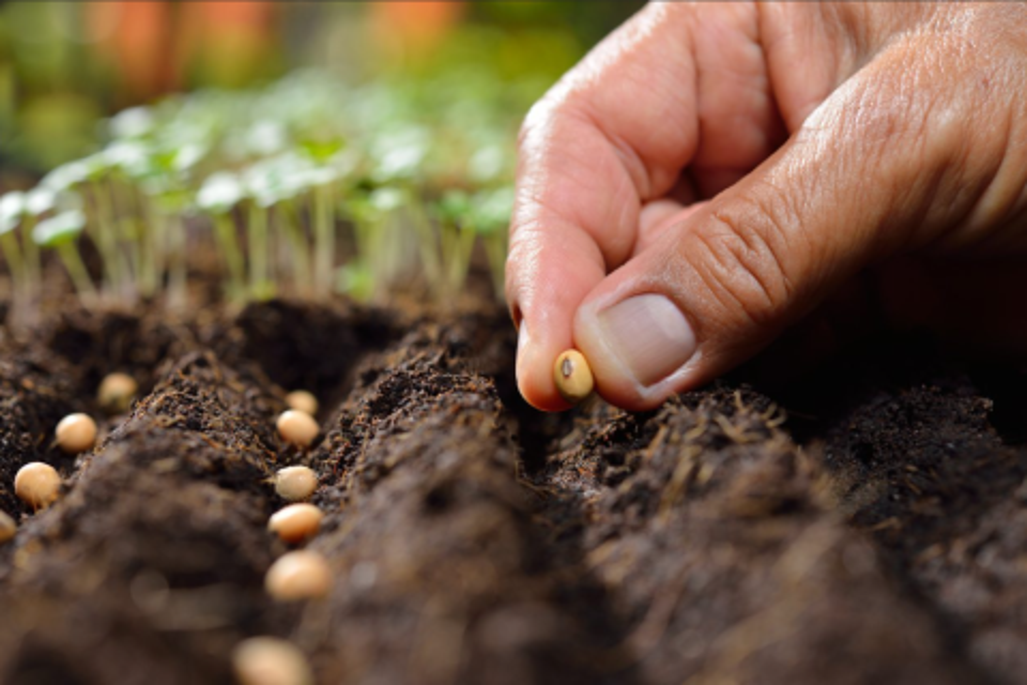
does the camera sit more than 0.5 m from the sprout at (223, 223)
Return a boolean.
False
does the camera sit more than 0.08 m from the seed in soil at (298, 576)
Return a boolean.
True
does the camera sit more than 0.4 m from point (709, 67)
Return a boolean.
False
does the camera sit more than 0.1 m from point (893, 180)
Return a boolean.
True
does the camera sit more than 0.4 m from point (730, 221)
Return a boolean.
False
